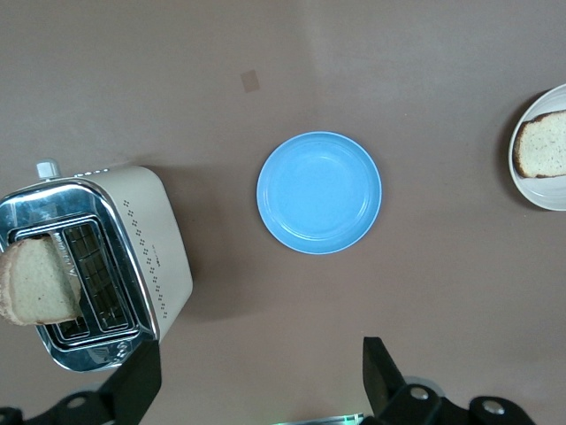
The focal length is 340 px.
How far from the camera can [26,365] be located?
2.141 ft

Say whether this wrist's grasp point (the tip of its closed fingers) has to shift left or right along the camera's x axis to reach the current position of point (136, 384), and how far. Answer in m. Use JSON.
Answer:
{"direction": "left", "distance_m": 0.045}

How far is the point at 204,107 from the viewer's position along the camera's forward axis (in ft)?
1.767

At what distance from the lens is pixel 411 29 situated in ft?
1.674

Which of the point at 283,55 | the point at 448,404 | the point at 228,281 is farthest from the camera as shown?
the point at 228,281

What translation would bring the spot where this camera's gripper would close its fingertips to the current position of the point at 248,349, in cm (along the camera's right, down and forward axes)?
(-5.9, 18.6, 47.6)

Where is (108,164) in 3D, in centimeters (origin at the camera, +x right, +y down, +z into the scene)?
(-29.2, -8.5, 56.0)

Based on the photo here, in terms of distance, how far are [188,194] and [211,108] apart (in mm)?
144

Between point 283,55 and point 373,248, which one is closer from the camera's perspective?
point 283,55

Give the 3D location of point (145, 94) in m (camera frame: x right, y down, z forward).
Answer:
(-0.220, -0.191, 0.534)

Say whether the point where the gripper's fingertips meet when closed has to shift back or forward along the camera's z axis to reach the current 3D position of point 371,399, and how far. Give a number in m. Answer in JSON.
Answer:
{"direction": "back", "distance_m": 0.031}

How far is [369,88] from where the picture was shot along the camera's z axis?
0.530 m

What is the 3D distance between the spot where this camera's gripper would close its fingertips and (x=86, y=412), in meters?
0.082

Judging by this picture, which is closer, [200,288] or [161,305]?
[161,305]

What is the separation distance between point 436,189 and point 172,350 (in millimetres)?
555

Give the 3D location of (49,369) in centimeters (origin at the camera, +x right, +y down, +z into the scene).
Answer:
(-45.5, 29.5, 65.5)

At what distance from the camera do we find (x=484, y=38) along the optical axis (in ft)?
1.679

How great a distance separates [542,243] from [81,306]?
71.9 cm

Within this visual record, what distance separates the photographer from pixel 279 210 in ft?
1.859

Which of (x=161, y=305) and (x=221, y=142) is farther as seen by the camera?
(x=221, y=142)

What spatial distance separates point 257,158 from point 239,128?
5.4 centimetres

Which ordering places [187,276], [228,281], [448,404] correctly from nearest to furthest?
[448,404] → [187,276] → [228,281]

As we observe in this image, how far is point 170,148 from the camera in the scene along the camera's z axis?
553 mm

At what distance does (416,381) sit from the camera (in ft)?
2.141

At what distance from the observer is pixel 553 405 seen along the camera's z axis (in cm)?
66.1

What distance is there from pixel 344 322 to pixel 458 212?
0.276m

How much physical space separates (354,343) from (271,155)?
0.375 m
